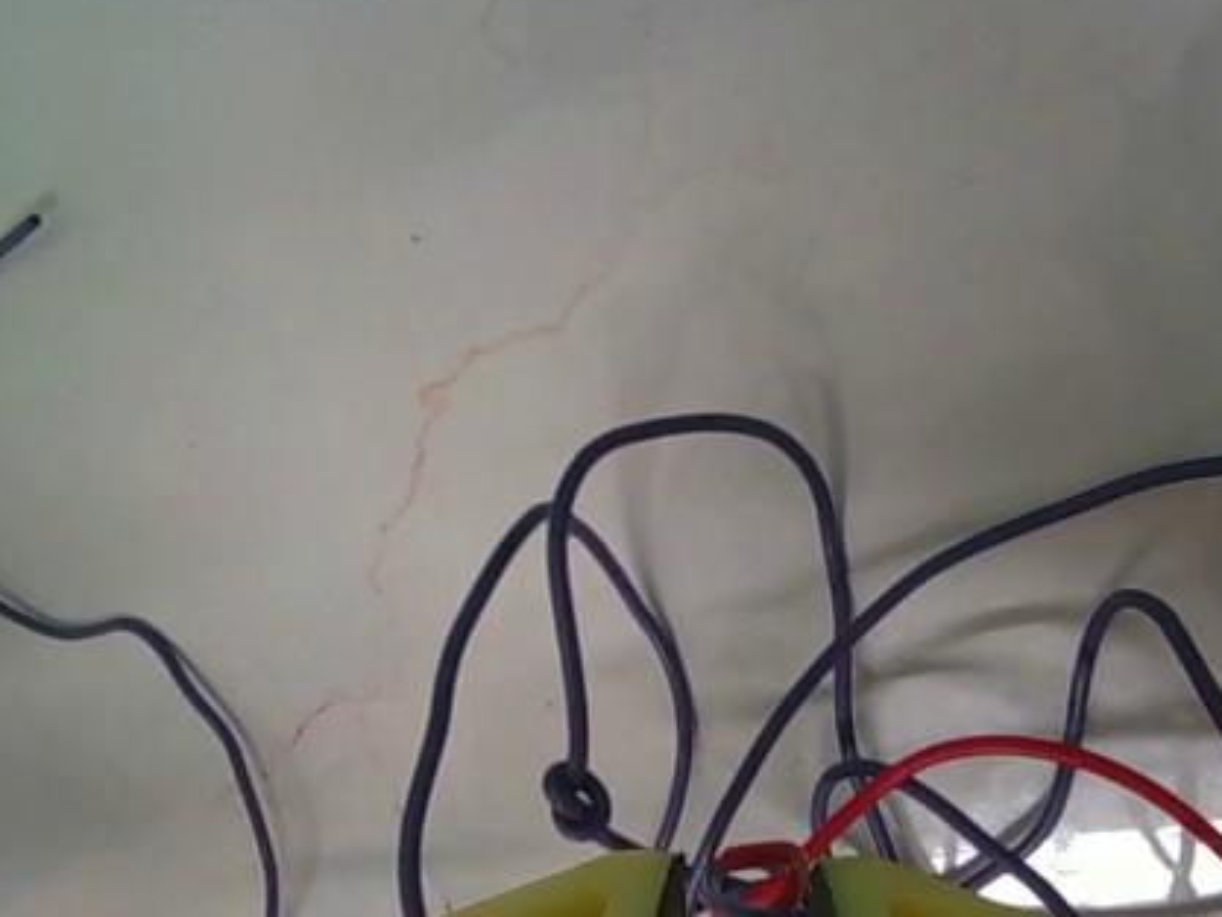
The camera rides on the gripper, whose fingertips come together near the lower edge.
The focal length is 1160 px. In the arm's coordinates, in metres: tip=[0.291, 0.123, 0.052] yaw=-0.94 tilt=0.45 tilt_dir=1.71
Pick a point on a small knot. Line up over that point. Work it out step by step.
Small knot: pixel (572, 789)
Going straight down, the gripper lands at: (883, 715)
Error right in the picture ~ -0.040 m
Error up in the picture ~ -0.017 m
Picture right, in the arm's axes = (cos(yaw), sin(yaw)) = (cos(-0.94), sin(-0.94)) = (0.590, -0.808)
Picture up, in the arm's axes = (-sin(yaw), cos(yaw)) = (0.808, 0.590)
Move = error right * picture right + error up * picture up = -0.040 * (0.590, -0.808) + (-0.017) * (0.808, 0.590) = (-0.037, 0.022) m
New position = tip + move = (0.291, 0.123) + (-0.037, 0.022) = (0.254, 0.145) m
Length of the move = sqrt((-0.037)**2 + 0.022**2) = 0.043 m
Already lined up (within 0.02 m)? 0.043 >= 0.02, so no
